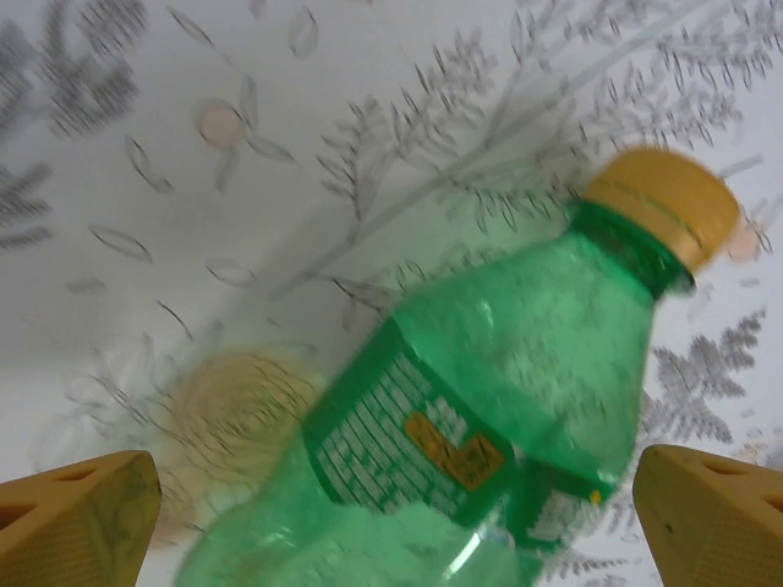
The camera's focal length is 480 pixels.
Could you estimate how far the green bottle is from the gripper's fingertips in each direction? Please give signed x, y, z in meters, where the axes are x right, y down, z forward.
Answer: (0.010, -0.005, -0.007)
